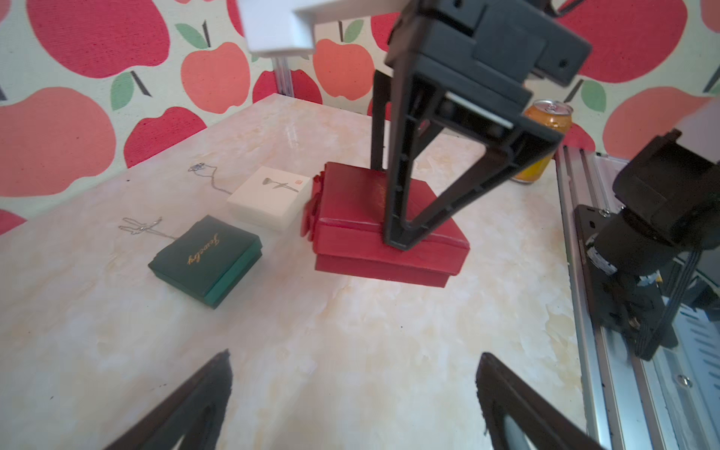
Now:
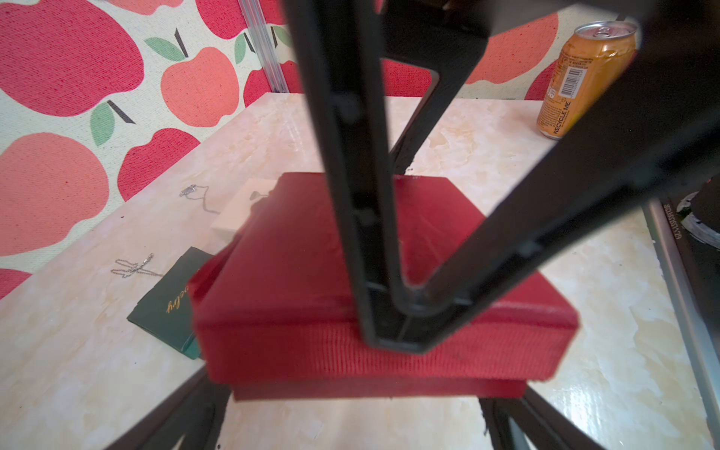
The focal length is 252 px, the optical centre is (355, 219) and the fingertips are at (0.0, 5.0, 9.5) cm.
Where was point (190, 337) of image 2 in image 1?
[210, 285]
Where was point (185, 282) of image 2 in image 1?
[206, 241]
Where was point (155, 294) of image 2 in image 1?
[174, 248]
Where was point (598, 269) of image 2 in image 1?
[529, 277]
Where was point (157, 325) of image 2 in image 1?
[176, 274]
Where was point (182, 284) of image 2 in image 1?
[201, 243]
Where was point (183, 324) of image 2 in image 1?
[202, 276]
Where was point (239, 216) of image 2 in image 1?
[253, 196]
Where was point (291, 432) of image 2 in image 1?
[291, 368]
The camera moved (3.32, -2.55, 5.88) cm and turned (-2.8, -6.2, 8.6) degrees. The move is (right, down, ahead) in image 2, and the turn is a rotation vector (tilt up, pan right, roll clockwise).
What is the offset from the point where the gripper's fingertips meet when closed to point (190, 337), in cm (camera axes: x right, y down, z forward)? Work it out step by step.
Same point in image 1: (210, 285)
Lens distortion: small
With the camera's turn undone = (210, 285) rotated by (2.8, 6.2, -8.6) degrees = (255, 287)
Parallax in x = 255 - 190 = 65 px
Pixels from centre = 255 - 355 = -100 px
Depth = (focal length * move right - pixels from centre * move ahead) / parallax = (252 * 3.32 - (-100) * 5.88) / 65 = (836.64 - (-588)) / 65 = 1424.64 / 65 = 21.9 cm
Right of the camera: about -14.3 cm
Down from the camera: about 9.6 cm
Offset = (right, down, depth) - fingertips = (-14.3, 9.6, 21.9) - (0.0, 5.0, 9.5) = (-14.3, 4.6, 12.4) cm
Between the fingers? no
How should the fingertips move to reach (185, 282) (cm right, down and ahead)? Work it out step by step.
Same point in image 1: (206, 241)
Lens distortion: small
With the camera's turn undone = (206, 241) rotated by (2.8, 6.2, -8.6) degrees = (245, 247)
Parallax in x = 245 - 185 = 60 px
Pixels from centre = 245 - 355 = -110 px
Depth = (focal length * move right - pixels from centre * move ahead) / parallax = (252 * 3.32 - (-110) * 5.88) / 60 = (836.64 - (-646.8)) / 60 = 1483.44 / 60 = 24.7 cm
Right of the camera: about -16.6 cm
Down from the camera: about 5.8 cm
Offset = (right, down, depth) - fingertips = (-16.6, 5.8, 24.7) - (0.0, 5.0, 9.5) = (-16.6, 0.8, 15.2) cm
Between the fingers? no
